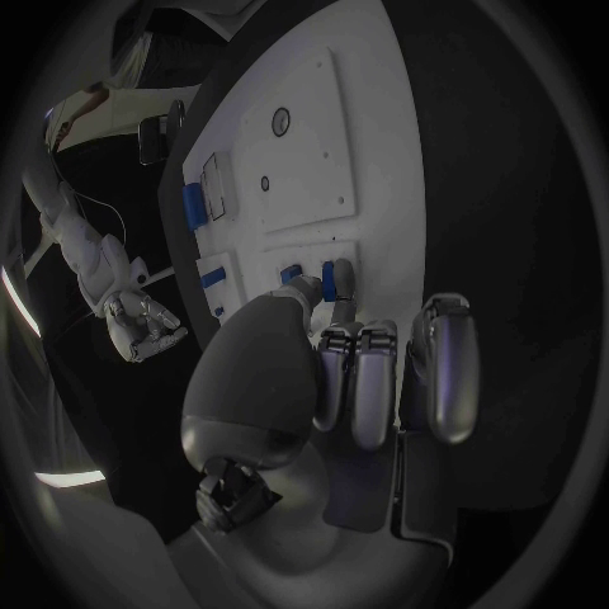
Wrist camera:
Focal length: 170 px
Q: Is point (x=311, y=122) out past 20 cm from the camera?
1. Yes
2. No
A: 2
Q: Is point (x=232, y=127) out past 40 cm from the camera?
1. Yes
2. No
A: 2
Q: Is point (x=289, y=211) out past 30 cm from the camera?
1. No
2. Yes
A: 1
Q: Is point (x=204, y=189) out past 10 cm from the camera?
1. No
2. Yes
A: 2
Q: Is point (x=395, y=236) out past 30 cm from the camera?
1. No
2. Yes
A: 1
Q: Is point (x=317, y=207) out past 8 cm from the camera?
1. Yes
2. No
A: 1
